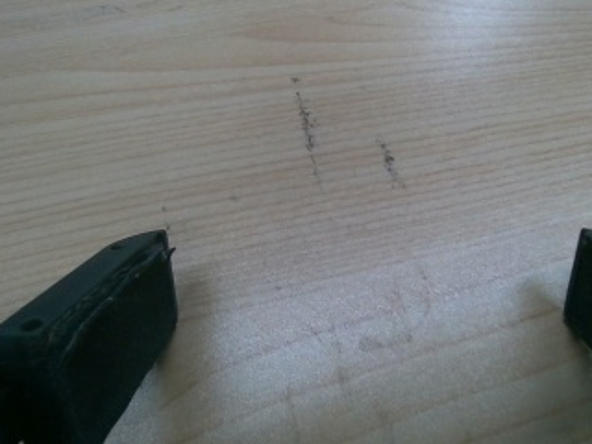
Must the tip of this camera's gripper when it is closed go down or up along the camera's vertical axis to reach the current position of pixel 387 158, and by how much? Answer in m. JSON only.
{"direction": "up", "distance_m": 0.026}

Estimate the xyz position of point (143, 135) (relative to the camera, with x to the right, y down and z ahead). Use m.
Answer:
(-0.046, -0.026, 0.126)

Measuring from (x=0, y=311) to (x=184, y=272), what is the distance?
0.149 ft

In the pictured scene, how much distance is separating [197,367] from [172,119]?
7.5 centimetres

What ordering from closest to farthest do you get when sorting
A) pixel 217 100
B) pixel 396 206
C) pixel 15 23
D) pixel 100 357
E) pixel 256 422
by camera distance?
pixel 100 357
pixel 256 422
pixel 396 206
pixel 217 100
pixel 15 23

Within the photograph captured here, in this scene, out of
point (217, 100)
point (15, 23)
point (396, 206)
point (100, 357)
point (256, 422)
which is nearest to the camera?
point (100, 357)

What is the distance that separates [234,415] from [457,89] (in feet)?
0.371

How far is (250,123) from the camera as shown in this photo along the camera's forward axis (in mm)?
125

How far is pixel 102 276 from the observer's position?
0.225ft

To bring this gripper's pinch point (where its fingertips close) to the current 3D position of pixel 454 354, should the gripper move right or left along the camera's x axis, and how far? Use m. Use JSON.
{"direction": "right", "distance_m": 0.018}

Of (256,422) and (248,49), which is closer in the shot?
(256,422)

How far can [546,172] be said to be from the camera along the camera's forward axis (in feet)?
0.358

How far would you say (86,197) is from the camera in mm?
118

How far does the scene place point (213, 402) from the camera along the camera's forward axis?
91 millimetres

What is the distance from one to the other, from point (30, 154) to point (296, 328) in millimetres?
97

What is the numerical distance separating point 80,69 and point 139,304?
10.4 cm

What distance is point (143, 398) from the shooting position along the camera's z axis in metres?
0.092

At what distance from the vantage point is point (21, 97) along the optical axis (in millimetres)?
137

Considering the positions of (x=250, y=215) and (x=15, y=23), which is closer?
(x=250, y=215)

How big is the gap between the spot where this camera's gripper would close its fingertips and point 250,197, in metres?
0.034

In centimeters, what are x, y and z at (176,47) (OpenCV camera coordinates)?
(-4.1, -6.1, 14.3)

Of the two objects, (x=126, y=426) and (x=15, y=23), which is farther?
(x=15, y=23)

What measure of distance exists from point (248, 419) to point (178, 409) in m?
0.016

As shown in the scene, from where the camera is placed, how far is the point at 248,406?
8.9 cm

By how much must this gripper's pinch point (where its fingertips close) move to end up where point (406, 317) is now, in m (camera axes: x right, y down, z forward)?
(0.008, 0.015, -0.018)

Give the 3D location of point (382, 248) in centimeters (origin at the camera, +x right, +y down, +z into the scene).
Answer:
(2.2, 0.7, 10.3)

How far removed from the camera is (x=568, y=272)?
96 mm
